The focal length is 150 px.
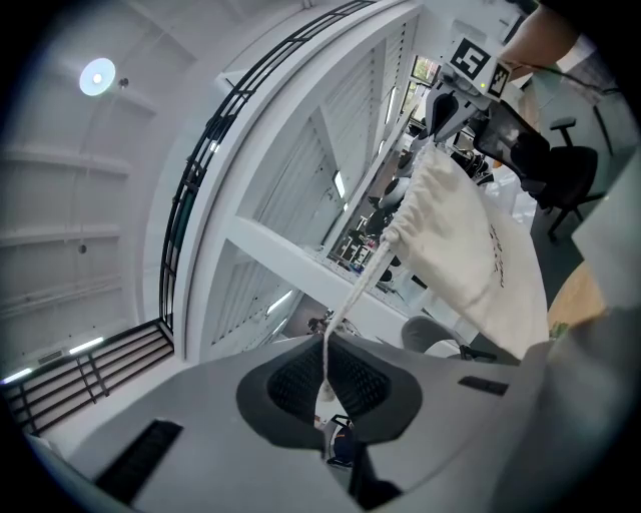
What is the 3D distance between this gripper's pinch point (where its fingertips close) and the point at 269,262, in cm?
106.0

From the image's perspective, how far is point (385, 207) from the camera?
113.6 centimetres

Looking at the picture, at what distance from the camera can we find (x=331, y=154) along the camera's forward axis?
7.082ft

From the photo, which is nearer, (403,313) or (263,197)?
(403,313)

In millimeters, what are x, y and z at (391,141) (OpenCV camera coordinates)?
(510, -880, 916)

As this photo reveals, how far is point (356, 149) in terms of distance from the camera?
10.770ft

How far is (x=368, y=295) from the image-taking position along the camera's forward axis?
3.504 feet

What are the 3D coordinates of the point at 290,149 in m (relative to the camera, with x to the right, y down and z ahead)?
(-0.385, -1.306, 1.565)

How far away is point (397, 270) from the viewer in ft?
5.278

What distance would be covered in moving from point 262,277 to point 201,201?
1975 mm

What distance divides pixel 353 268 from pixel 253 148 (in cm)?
126.0

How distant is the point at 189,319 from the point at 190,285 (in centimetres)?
49.3

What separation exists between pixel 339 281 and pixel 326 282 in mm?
89

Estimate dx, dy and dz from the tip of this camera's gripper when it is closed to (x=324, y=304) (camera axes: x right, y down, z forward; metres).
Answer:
(-0.002, 0.268, 0.934)

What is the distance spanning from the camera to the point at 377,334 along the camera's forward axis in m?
0.999

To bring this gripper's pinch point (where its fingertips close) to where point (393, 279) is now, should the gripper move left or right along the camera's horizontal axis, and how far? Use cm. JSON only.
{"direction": "right", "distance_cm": 78.3}

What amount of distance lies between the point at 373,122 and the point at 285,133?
348.6 centimetres

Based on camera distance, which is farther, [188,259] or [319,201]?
[319,201]

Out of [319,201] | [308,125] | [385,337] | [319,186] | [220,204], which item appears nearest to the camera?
[385,337]

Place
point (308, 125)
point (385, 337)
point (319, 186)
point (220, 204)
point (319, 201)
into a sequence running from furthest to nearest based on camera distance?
point (319, 201), point (319, 186), point (308, 125), point (220, 204), point (385, 337)

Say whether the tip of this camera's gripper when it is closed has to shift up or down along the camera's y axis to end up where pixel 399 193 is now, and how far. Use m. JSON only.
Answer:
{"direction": "up", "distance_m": 0.554}

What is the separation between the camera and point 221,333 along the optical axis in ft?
7.806

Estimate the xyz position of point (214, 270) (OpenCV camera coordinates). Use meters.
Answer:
(-0.995, 0.105, 1.218)

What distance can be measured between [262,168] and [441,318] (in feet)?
6.856

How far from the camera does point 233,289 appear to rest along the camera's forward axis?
84.32 inches

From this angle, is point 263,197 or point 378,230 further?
point 263,197

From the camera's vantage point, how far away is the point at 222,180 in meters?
1.089
